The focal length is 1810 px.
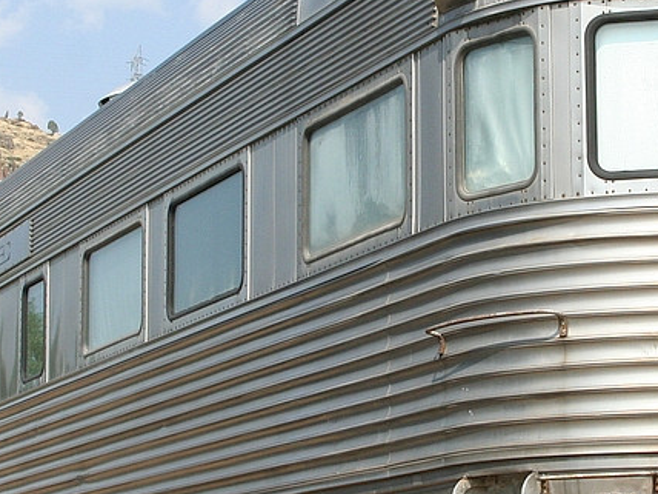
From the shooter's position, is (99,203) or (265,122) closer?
(265,122)

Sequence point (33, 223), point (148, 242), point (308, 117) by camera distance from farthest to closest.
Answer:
point (33, 223) → point (148, 242) → point (308, 117)

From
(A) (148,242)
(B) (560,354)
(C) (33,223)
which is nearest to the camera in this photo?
(B) (560,354)

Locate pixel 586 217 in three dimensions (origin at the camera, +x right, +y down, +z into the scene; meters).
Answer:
(1.02, -0.12, 7.16)

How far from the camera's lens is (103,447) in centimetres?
1072

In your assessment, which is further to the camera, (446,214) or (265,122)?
(265,122)

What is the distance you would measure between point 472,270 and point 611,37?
1.11 meters

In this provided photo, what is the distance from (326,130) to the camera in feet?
28.8

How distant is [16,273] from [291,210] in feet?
14.1

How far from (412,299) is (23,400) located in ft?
16.6

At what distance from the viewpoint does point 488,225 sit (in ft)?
24.3

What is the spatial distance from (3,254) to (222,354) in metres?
4.18

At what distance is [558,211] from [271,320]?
2.15 meters

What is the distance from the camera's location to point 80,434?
11.1 m

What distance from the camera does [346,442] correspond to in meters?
8.14

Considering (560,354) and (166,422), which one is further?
(166,422)

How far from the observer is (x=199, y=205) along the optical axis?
10.0 meters

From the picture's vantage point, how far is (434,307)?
25.0 ft

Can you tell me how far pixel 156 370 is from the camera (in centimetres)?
1012

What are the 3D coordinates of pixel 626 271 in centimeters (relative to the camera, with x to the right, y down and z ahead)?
(116, 9, 700)

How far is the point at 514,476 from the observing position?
7.13m

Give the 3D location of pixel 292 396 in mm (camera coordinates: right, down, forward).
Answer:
(-172, 711, 8637)

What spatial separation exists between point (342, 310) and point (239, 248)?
4.00 feet
